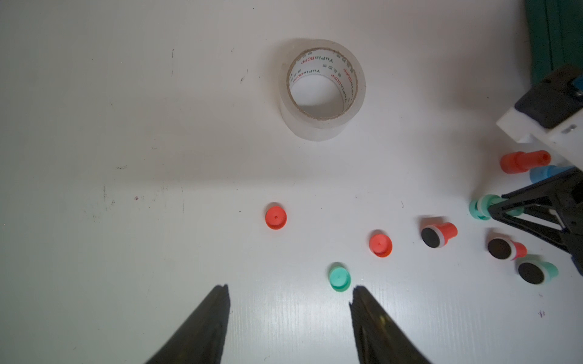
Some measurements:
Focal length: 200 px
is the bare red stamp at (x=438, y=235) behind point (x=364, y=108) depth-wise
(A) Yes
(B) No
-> B
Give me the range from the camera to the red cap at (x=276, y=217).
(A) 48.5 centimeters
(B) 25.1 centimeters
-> B
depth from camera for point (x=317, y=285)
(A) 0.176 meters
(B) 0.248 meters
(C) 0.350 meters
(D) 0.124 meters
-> B
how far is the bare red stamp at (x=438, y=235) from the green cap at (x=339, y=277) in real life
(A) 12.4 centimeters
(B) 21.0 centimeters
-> A
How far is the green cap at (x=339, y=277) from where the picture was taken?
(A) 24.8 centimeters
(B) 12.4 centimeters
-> A
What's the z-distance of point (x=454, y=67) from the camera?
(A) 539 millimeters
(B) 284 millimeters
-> B
